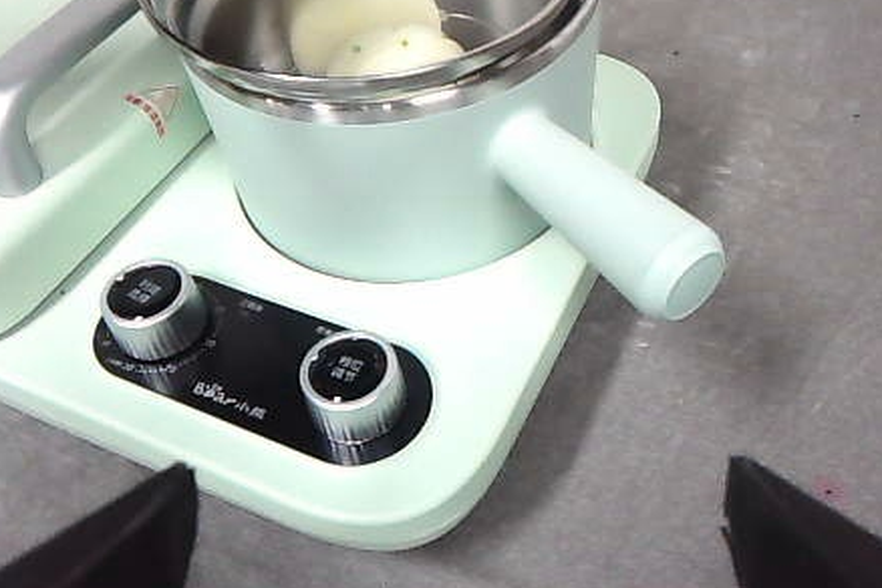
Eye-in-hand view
As seen from the wrist camera, should the buns at (361, 19) be pushed left or right so that it lines up with the gripper? -> right
After the gripper moves 200 millimetres in its pointing direction, are the fingertips beyond the point level with the buns at (361, 19)? Return a boolean. -> false
